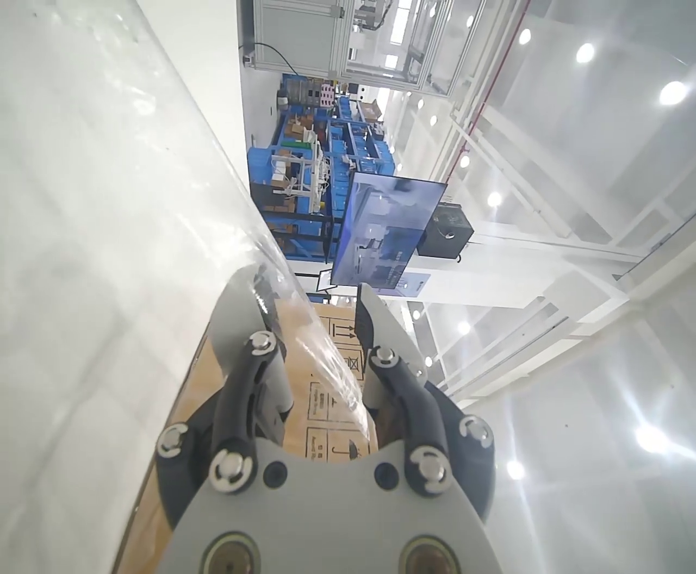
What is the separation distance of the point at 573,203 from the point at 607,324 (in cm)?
203.3

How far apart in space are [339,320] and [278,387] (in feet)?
0.630

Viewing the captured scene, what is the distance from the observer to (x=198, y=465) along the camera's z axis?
6.6 centimetres

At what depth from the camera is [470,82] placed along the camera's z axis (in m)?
4.542

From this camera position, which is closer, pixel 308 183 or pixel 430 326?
pixel 308 183

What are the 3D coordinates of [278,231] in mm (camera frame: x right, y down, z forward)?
(-595, -658, 2858)

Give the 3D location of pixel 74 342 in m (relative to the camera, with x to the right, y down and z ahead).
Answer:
(-0.104, 0.020, 0.099)

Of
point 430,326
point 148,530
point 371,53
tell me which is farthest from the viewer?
point 430,326

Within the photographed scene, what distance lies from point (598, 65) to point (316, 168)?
4168 millimetres

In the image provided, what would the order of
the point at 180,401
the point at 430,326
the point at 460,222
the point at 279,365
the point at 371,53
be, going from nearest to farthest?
the point at 279,365
the point at 180,401
the point at 371,53
the point at 460,222
the point at 430,326

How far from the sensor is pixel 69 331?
0.316 ft

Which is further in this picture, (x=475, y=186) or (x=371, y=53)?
(x=475, y=186)

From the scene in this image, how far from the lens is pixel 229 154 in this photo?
26.3 cm

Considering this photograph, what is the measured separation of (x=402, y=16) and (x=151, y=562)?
14.110ft

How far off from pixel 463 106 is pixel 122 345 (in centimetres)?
645.5

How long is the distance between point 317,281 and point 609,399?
4.700m

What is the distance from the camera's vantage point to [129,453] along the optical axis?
0.136 m

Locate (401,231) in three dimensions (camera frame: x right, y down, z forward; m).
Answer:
(0.659, -0.574, 2.490)

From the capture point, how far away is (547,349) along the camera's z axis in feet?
14.059

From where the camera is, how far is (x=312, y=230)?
2826 mm

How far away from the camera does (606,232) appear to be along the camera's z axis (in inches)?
143.04

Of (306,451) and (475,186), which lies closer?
(306,451)

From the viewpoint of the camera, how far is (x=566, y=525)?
3108mm
